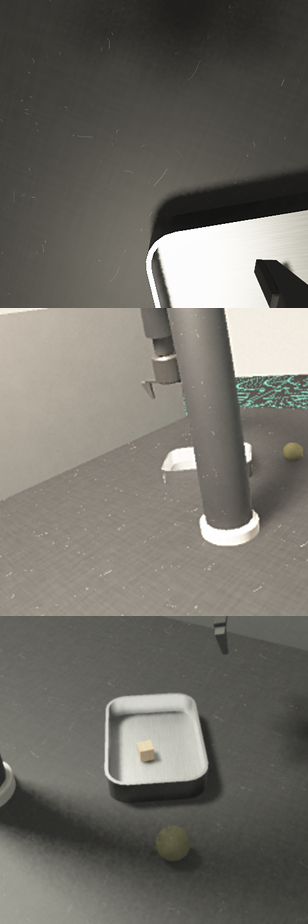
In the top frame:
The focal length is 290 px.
Given the gripper's current pointing direction, how far ahead of the fingertips is the tray at pixel (235,251)? (in millimetres) Just the number.
121
Is the tray at pixel (235,251) to the gripper's left or to its right?
right
